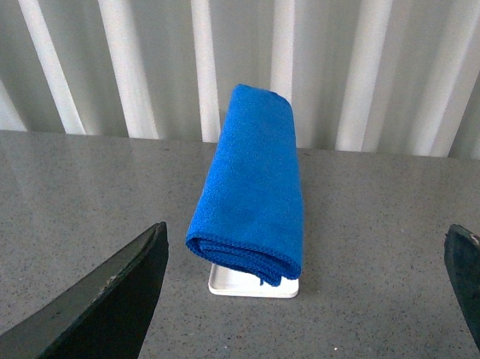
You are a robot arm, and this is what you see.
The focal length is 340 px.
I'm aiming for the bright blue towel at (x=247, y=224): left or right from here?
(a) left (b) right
a
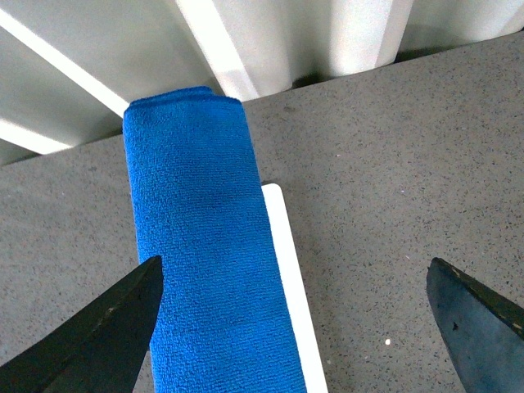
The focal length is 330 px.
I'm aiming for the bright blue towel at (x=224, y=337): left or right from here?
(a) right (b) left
b
